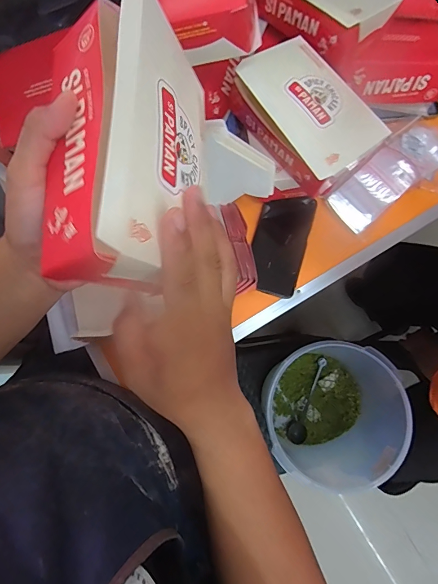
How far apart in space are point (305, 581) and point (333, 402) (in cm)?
55.2

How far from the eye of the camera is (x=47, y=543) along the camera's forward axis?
0.204 metres

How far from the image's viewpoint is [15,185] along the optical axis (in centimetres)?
22.7

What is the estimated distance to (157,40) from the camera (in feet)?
0.719

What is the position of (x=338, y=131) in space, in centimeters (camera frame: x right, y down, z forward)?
(14.2, -19.3, 42.9)

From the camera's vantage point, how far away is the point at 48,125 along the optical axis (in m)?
0.217

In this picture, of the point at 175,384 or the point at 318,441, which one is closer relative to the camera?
the point at 175,384

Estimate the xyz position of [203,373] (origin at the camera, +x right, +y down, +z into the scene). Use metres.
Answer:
(-0.011, 0.054, 0.244)

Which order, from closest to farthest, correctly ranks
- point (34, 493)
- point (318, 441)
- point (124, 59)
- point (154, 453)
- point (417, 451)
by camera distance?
1. point (124, 59)
2. point (34, 493)
3. point (154, 453)
4. point (318, 441)
5. point (417, 451)

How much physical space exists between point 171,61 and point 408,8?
18.40 inches

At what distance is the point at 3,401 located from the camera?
32.0 centimetres

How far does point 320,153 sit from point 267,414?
44.6 centimetres

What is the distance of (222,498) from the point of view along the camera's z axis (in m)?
0.291

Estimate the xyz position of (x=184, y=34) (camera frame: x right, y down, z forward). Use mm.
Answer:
(-34, -250, 334)

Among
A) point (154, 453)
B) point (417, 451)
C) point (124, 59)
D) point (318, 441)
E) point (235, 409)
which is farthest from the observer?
point (417, 451)

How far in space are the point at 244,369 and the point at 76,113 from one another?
2.441 feet

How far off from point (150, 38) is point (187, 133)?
0.063m

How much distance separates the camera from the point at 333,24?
0.440m

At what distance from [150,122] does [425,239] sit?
3.517 feet

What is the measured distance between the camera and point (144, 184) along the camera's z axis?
7.88 inches

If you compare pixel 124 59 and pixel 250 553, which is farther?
pixel 250 553

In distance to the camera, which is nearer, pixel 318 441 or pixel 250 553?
pixel 250 553

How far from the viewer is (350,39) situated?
453 mm
